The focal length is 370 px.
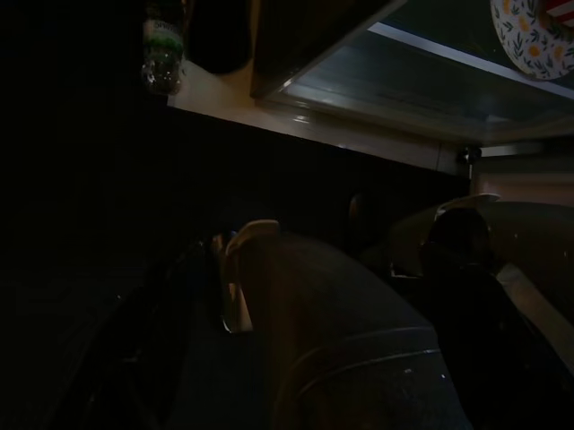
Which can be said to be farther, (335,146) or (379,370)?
(335,146)

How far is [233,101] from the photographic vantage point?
0.575m

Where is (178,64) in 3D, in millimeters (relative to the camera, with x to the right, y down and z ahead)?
(-156, -206, 500)

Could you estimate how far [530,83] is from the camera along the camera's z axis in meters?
0.401

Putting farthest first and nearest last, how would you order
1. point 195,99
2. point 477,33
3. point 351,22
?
point 195,99 > point 477,33 > point 351,22

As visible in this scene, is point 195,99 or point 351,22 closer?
point 351,22

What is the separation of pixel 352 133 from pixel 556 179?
314 mm

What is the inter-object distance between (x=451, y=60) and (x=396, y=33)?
0.071 m

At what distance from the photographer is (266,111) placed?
0.597m

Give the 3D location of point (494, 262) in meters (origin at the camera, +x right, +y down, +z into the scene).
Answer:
(0.181, 0.043, 0.326)

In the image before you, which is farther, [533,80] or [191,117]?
[191,117]

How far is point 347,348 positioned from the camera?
0.438 ft

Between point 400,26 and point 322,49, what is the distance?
0.076 meters

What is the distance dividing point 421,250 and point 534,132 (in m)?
0.586

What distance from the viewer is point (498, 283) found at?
0.083 metres

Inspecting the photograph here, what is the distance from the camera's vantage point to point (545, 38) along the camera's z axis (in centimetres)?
39.8

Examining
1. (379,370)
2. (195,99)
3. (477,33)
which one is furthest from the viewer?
(195,99)

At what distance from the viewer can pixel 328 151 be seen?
25.15 inches

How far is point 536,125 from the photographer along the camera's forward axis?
561 millimetres

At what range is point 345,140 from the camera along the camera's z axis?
25.45 inches

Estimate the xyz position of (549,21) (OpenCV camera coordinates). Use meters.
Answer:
(0.278, -0.209, 0.396)

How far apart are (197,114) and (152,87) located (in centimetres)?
7.4

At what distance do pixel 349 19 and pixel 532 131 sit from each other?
44.3 cm
